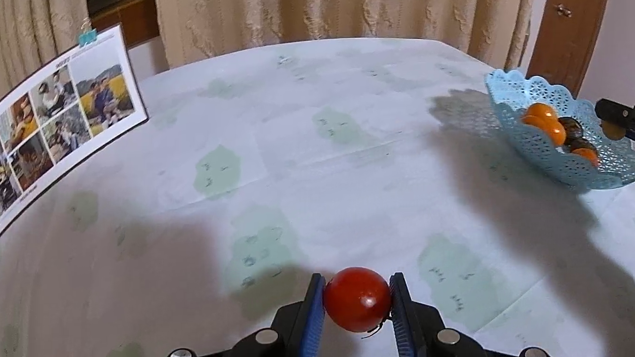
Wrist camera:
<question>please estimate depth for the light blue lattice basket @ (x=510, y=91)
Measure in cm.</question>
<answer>About 31.5cm.</answer>
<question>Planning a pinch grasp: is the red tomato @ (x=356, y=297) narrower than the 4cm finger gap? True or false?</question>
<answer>True</answer>
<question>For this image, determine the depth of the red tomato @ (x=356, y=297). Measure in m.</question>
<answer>Its depth is about 0.105m.</answer>
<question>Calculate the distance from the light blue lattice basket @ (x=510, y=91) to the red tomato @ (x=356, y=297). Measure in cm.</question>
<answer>roughly 34.3cm</answer>
